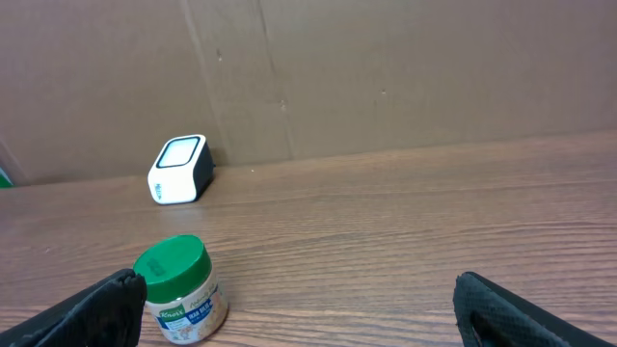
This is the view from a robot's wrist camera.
How much more forward travel do the fingers need to be level with the jar, in m?
0.129
To grab the jar, do I steer left or right?
left
Q: Based on the wrist camera image, which vertical direction must the end effector shift to point directly at the jar?
down
